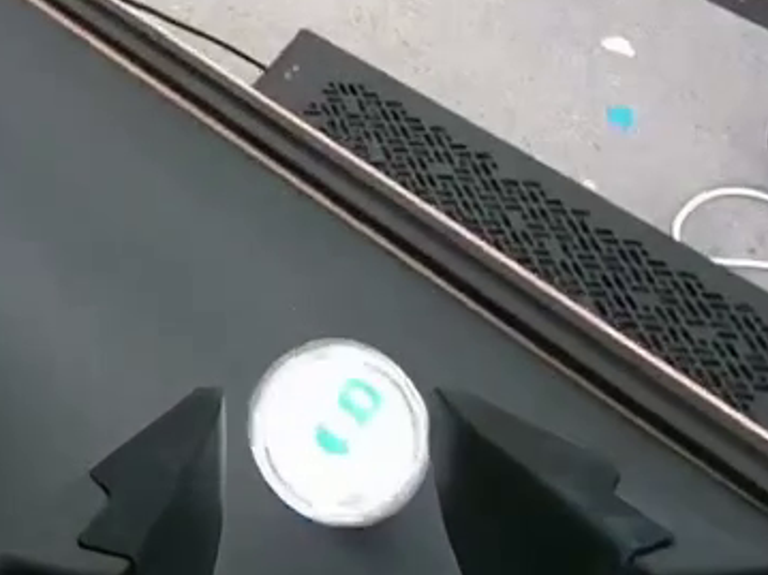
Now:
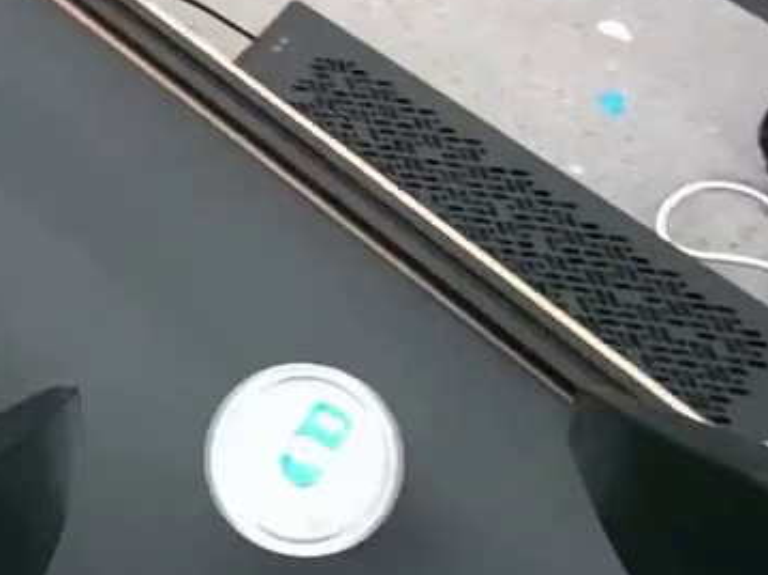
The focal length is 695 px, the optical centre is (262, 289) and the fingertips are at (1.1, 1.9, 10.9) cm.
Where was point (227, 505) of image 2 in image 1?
[270, 470]
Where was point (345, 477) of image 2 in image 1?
[374, 448]
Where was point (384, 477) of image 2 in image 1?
[410, 452]
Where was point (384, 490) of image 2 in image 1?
[410, 464]
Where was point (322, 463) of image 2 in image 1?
[354, 435]
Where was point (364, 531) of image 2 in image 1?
[393, 501]
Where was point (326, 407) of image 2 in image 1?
[358, 382]
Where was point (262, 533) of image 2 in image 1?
[300, 501]
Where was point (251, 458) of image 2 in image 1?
[290, 426]
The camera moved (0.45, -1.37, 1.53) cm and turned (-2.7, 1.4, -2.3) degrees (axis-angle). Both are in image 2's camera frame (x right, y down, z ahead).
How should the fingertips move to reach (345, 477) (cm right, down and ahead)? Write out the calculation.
Same point in image 1: (374, 448)
Lens distortion: small
Corrected for the turn = (374, 448) rotated by (2.7, -1.4, 2.3) degrees = (350, 417)
Shift in y = 417 - 477 = -60 px
Pixels from centre = 417 - 289 = 128 px
Depth = (focal length * move down - pixels from centre * move ahead) / shift = (695 * (-1.37) - 128 * 1.53) / (-60) = (-952.15 - 195.84) / (-60) = -1147.99 / (-60) = 19.1 cm
Right of the camera = (x - centre x) * depth / focal length = (345 - 262) * 19.1 / 695 = 2.3 cm
Down from the camera = (y - centre y) * depth / focal length = (477 - 289) * 19.1 / 695 = 5.2 cm
From the fingertips = (right, down, depth) - fingertips = (2.3, 5.2, 19.1) - (1.1, 1.9, 10.9) = (1.2, 3.3, 8.2) cm
Between the fingers? no
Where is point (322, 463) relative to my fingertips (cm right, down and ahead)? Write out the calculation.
Same point in image 1: (354, 435)
Lens distortion: small
Corrected for the turn = (354, 435) rotated by (2.7, -1.4, 2.3) degrees = (331, 404)
Shift in y = 404 - 463 = -59 px
Pixels from centre = 404 - 289 = 115 px
Depth = (focal length * move down - pixels from centre * move ahead) / shift = (695 * (-1.37) - 115 * 1.53) / (-59) = (-952.15 - 175.95) / (-59) = -1128.1 / (-59) = 19.1 cm
Right of the camera = (x - centre x) * depth / focal length = (322 - 262) * 19.1 / 695 = 1.6 cm
Down from the camera = (y - centre y) * depth / focal length = (463 - 289) * 19.1 / 695 = 4.8 cm
From the fingertips = (right, down, depth) - fingertips = (1.6, 4.8, 19.1) - (1.1, 1.9, 10.9) = (0.5, 2.9, 8.2) cm
Between the fingers? no
